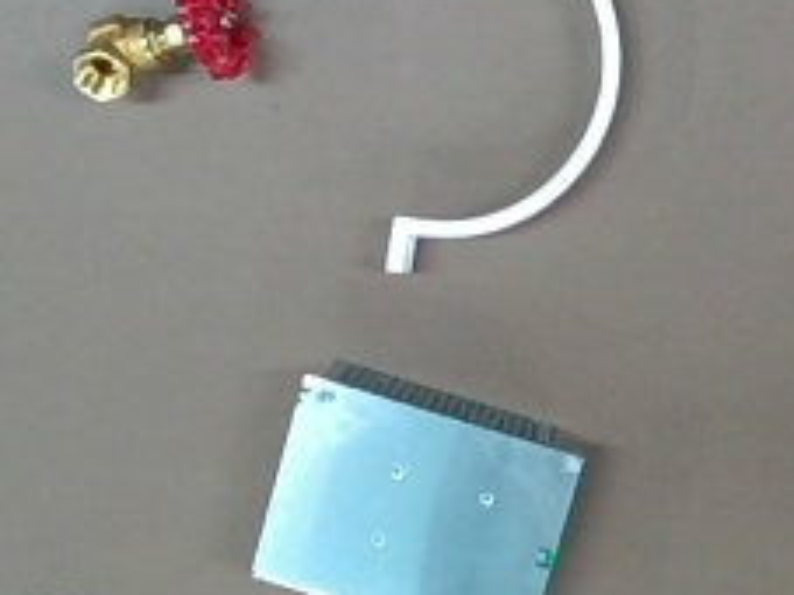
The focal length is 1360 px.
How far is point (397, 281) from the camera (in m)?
0.64
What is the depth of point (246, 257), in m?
0.64
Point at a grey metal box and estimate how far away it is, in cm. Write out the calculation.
Pixel: (424, 502)
Edges: (281, 464), (556, 546)
Apparent size = sqrt((556 - 281)^2 + (546 - 464)^2) = 287 px
True size: about 12.8 cm
Depth = focal length * true size / apparent size = 1360 * 12.8 / 287 = 60.7 cm
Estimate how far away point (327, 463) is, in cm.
60.6
